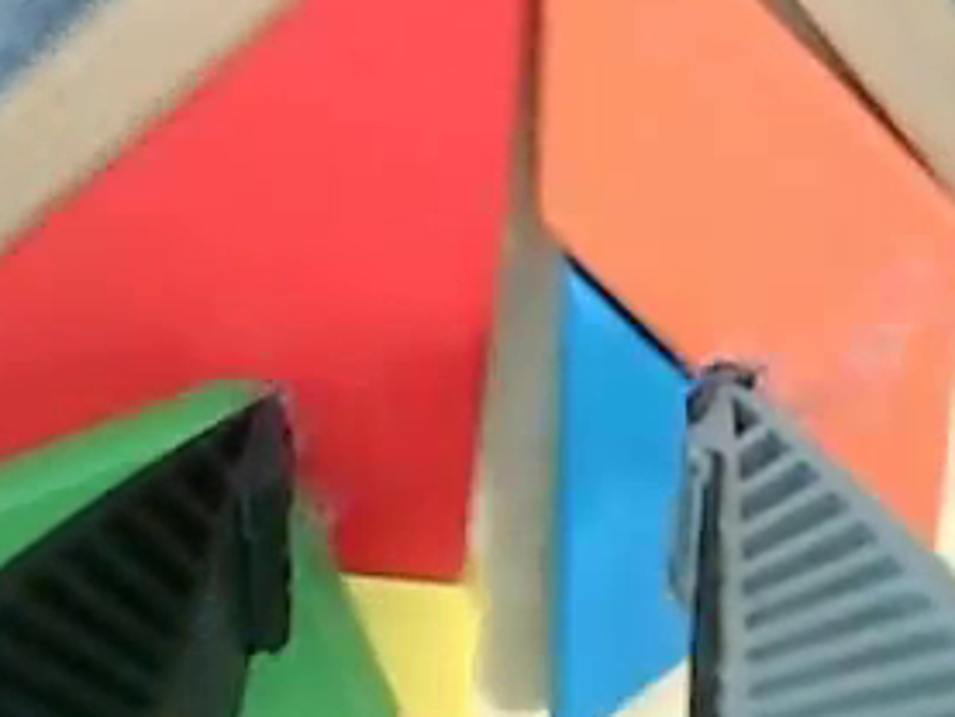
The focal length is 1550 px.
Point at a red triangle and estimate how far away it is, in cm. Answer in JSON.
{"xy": [301, 222], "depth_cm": 12.8}
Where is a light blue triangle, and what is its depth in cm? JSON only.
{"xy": [615, 618], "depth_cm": 13.7}
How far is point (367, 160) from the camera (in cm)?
12.6
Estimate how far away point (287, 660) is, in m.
0.13
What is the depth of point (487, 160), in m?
0.12
